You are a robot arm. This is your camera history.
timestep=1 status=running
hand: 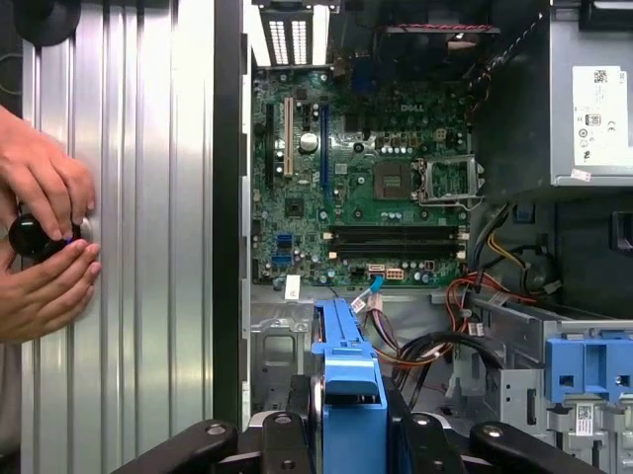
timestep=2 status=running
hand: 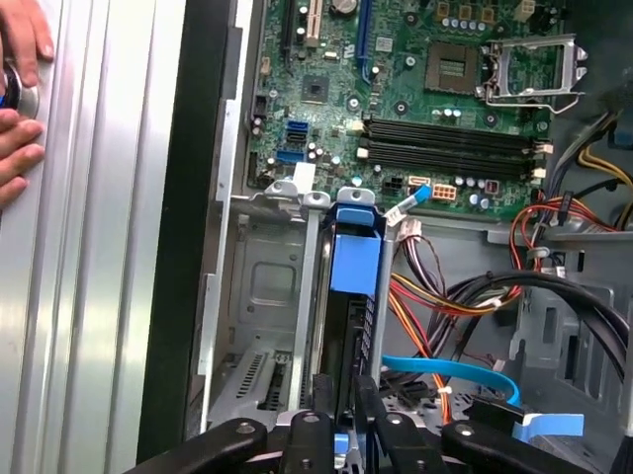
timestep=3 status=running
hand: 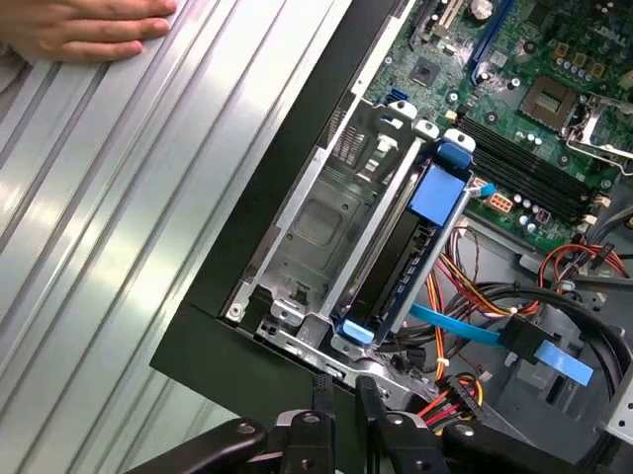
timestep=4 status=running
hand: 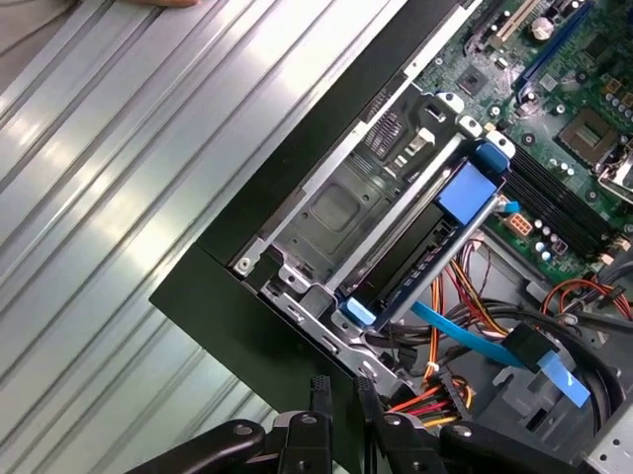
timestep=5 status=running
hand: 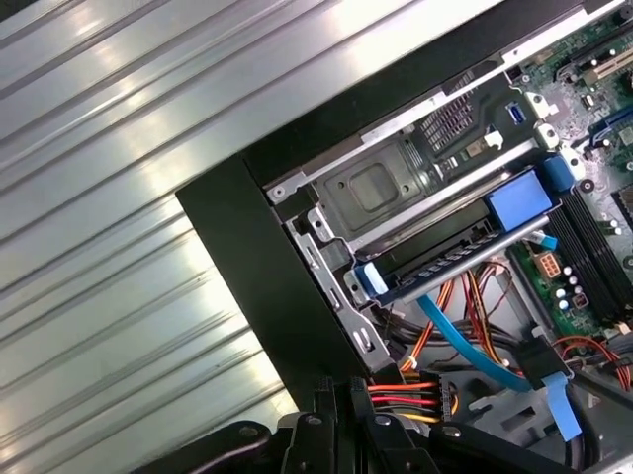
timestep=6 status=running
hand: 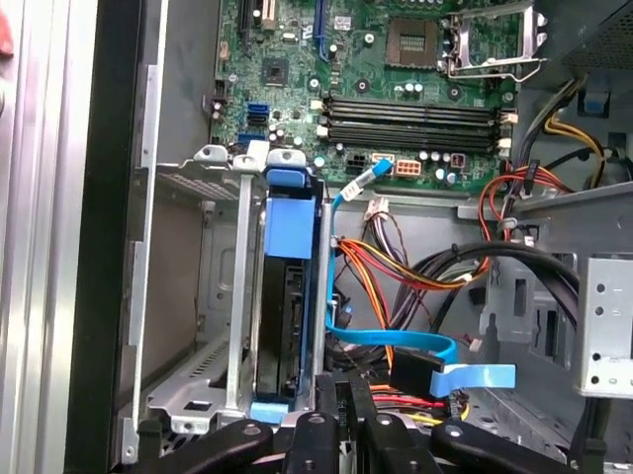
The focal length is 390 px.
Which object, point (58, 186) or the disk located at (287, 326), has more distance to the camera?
point (58, 186)
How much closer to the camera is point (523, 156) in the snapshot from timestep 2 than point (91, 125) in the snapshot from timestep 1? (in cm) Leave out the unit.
13.4
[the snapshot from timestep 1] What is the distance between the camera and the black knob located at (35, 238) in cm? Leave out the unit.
40.4
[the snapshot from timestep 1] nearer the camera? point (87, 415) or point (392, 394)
point (392, 394)
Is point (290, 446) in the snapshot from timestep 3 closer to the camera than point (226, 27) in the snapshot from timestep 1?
yes
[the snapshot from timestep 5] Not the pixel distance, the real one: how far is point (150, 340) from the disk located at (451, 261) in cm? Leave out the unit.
28.2
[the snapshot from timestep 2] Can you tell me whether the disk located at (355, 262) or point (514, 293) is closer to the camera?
disk located at (355, 262)
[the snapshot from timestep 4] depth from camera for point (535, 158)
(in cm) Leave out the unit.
34.6
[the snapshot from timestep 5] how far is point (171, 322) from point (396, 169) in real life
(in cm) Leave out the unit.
24.8
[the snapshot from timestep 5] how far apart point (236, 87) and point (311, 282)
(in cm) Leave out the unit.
24.6
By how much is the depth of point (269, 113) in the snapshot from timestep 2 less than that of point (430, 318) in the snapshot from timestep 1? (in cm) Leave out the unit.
13.7
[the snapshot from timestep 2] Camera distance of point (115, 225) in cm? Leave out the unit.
33.7
